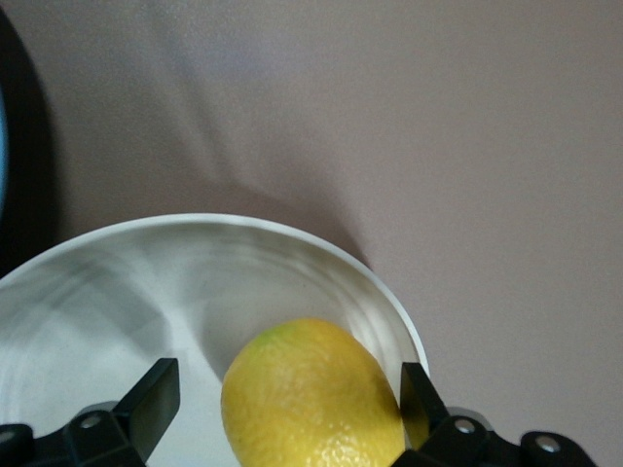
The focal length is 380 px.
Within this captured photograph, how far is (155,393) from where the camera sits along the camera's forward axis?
0.419ft

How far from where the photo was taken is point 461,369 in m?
0.197

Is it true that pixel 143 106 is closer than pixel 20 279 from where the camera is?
No

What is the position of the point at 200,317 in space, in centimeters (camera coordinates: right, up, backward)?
(-4.7, -3.3, -15.4)

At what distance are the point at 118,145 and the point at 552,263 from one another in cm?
20.8

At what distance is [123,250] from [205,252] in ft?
0.094

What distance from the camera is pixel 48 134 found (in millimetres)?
131

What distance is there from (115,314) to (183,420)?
0.185ft

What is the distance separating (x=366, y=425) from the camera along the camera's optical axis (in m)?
0.123

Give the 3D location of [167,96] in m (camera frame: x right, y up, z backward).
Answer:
(-0.054, 0.051, -0.137)

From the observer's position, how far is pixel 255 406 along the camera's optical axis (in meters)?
0.126

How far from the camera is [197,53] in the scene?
136 millimetres

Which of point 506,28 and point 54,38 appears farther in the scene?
point 506,28

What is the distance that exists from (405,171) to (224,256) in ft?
0.277

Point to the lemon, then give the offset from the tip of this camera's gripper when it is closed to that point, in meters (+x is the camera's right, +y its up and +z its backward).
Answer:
(311, 399), offset (0.009, 0.010, 0.042)

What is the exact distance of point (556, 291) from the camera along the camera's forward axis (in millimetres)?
198

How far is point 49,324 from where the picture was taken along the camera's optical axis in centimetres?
13.6

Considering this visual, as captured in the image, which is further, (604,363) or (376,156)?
(604,363)
